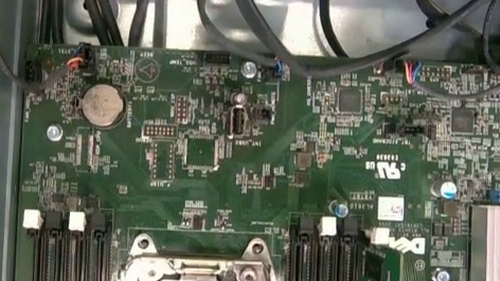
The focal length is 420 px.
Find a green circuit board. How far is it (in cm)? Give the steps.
Location: (214, 156)
Edges: (23, 122), (469, 230)
Size in pixels = √((469 - 23)² + (230 - 122)²) = 459 px
Actual size ≈ 22.9 cm
Distance = focal length × actual size / size in pixels = 420 × 22.9 / 459 = 21.0 cm
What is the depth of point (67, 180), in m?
0.206
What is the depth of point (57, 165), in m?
0.206
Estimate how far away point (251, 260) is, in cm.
20.4
